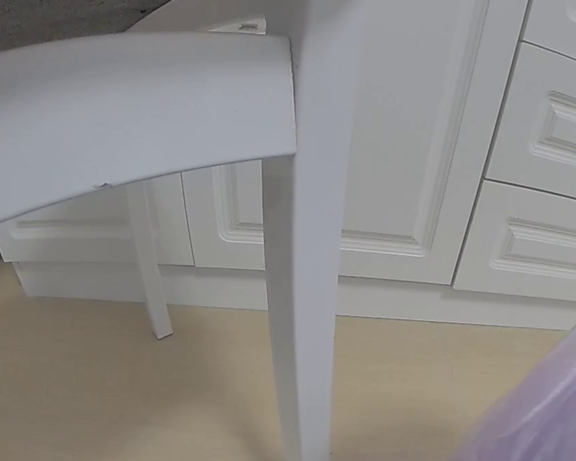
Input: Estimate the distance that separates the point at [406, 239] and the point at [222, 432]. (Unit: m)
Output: About 0.357 meters apart.
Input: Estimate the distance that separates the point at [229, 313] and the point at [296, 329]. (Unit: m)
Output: About 0.461 meters apart.
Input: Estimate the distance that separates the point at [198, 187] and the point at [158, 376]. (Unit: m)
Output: About 0.262 meters apart.
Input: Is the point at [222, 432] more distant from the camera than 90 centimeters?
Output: No.
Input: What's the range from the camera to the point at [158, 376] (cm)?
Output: The camera is 48.2 centimeters from the point at [158, 376].
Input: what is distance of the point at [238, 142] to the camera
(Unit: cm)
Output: Estimated at 11.5 centimeters.
